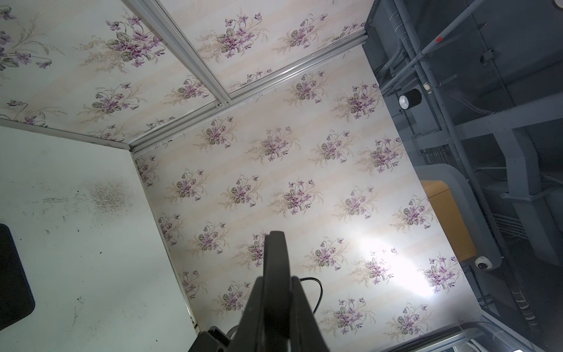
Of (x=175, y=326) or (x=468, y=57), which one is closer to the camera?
(x=175, y=326)

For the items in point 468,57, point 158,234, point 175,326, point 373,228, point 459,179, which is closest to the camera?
point 175,326

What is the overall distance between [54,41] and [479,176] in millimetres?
3077

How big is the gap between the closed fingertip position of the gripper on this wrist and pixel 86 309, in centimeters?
54.4

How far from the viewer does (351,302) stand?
742 mm

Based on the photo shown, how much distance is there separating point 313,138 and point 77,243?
2.363 feet

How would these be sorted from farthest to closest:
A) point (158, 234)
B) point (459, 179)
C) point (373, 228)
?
point (459, 179) → point (373, 228) → point (158, 234)

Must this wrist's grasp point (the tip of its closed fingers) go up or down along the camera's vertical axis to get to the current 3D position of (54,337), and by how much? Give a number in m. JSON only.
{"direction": "down", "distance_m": 0.218}

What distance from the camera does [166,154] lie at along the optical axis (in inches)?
30.69

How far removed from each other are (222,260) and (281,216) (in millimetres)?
281

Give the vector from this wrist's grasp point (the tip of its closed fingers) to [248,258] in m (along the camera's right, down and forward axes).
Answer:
(-0.112, 0.255, 0.672)

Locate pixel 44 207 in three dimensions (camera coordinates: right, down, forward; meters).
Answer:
(-0.479, 0.065, 0.406)

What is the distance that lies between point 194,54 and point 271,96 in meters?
0.365

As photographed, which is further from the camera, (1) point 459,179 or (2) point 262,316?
(1) point 459,179

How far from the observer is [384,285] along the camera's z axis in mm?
737

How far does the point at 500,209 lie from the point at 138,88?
302.4 cm

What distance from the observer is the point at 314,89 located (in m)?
0.760

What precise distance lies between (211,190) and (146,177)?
0.262 metres

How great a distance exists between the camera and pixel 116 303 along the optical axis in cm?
46.5

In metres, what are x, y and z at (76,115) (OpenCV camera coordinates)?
(-0.524, -0.143, 0.516)

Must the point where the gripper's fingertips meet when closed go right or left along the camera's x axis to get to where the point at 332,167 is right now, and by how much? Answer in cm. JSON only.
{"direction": "right", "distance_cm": 21.0}

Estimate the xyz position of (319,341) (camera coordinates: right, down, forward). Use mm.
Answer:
(12, 46, 58)

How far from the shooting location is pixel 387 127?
2.475 feet

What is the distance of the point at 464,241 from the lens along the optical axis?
201.2 centimetres

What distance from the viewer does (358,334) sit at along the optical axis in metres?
0.735

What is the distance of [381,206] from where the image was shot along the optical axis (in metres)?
0.750
